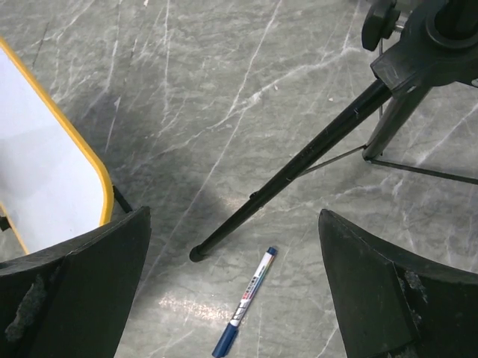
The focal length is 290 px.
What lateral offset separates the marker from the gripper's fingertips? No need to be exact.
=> Left by 14 mm.
